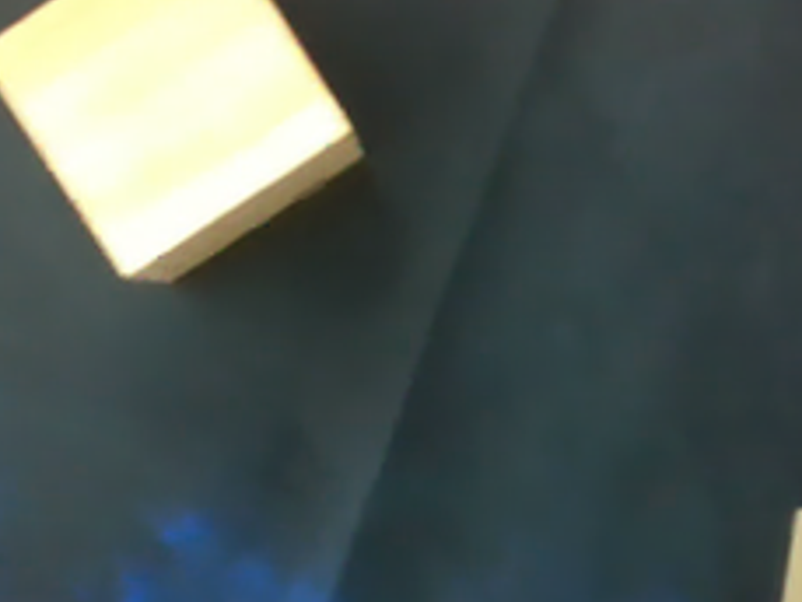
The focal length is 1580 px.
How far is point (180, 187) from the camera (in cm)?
35.0
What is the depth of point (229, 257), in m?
0.408
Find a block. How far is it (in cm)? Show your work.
Position in the image: (173, 106)
Edges: (58, 177), (286, 25)
Size in the image = √((286 − 58)² + (177 − 25)²) = 274 px
Physical size ≈ 6.0 cm
Distance from the camera = focal length × physical size / size in the image = 1580 × 6.0 / 274 = 34.6 cm
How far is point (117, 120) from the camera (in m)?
0.349
